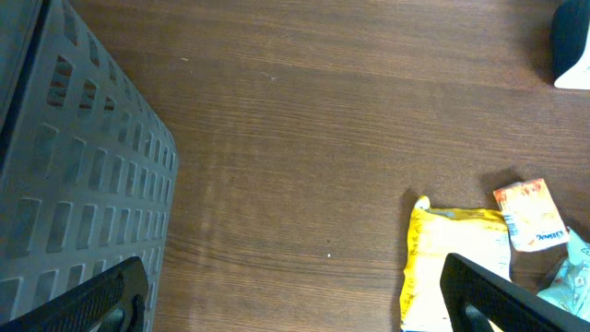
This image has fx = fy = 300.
how far ahead of the gripper tips is the pale green packet at (566, 294) along its axis
[m] ~0.161 meters
Along the gripper's pointing direction, would the yellow packet at (466, 231) lie beyond a 0.1 meters advance? Write 1 for yes and 0 for no. 1
The gripper should point straight at the pale green packet at (566, 294). How far must it move in each in-plane direction in m? 0.297 meters right, then 0.197 meters down
What is the depth gap between the gripper fingertips and the grey slotted basket at (90, 160), along the approach direction only in m? ~0.101 meters
Identify whether the yellow packet at (466, 231) is left or right of the gripper in the image. Right
Lateral offset direction of the grey slotted basket at (90, 160) relative to the TCP: left or right? Left
